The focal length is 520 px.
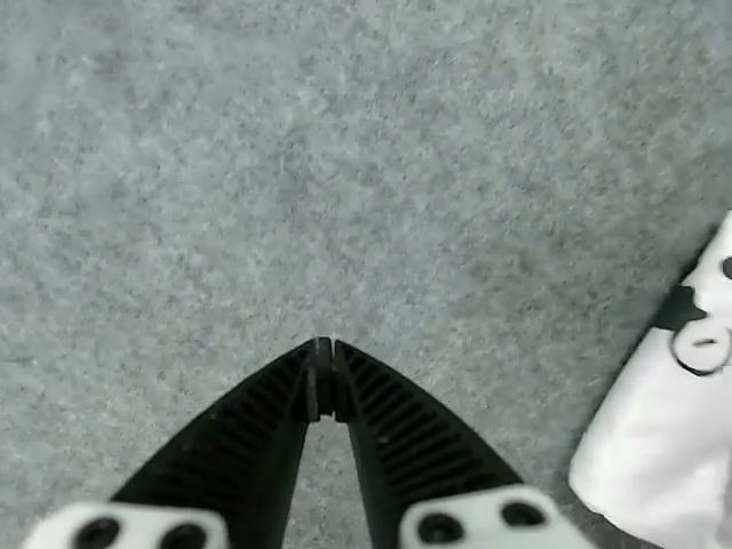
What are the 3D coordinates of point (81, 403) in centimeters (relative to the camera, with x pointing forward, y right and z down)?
(24.7, -12.8, 6.3)

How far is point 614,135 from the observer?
216mm

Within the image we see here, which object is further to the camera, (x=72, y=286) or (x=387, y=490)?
(x=72, y=286)

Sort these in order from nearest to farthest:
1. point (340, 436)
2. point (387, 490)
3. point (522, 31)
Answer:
1. point (387, 490)
2. point (522, 31)
3. point (340, 436)

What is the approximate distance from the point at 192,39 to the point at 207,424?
0.552 feet

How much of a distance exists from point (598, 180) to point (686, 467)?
137 mm

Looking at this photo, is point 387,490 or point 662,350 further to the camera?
point 662,350

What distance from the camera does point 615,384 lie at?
0.242 m

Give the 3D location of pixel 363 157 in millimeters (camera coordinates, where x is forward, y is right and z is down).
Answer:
(220, 5, -47)

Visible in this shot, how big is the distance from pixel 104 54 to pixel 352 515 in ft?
0.781

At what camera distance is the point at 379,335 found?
23.9 centimetres

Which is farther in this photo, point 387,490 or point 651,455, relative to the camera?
point 651,455

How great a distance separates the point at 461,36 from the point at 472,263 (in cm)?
9.4

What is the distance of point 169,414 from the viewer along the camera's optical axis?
249 mm

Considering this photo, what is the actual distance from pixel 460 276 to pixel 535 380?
0.206 feet

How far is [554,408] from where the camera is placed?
0.812ft

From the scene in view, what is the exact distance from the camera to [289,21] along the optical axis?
0.680ft

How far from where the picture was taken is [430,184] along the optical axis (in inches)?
8.75

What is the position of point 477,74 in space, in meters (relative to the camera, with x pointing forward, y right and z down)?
(0.212, 0.051, -0.079)

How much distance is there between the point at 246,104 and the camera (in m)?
0.215

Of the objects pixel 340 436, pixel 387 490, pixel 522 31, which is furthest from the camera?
pixel 340 436

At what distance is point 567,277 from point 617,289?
0.076 feet

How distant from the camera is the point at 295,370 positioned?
12.3 cm
